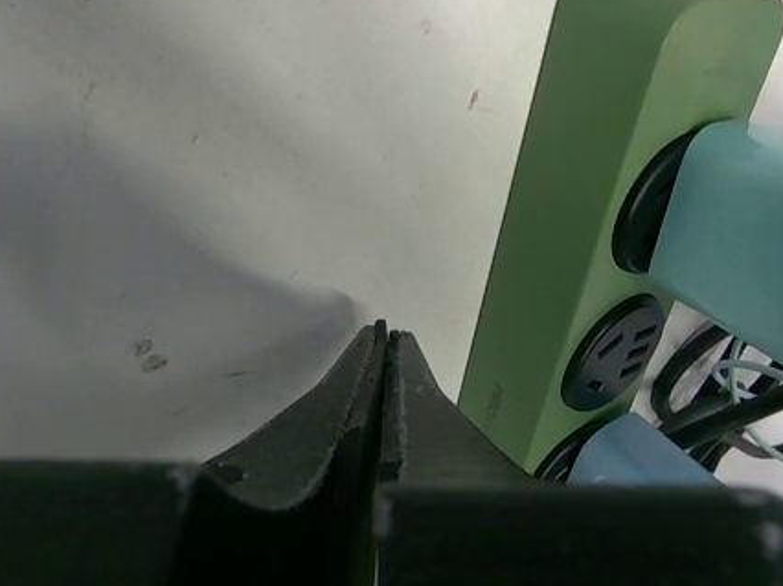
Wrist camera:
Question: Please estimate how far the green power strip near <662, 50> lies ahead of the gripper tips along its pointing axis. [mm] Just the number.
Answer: 43

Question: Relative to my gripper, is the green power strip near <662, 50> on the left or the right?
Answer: right

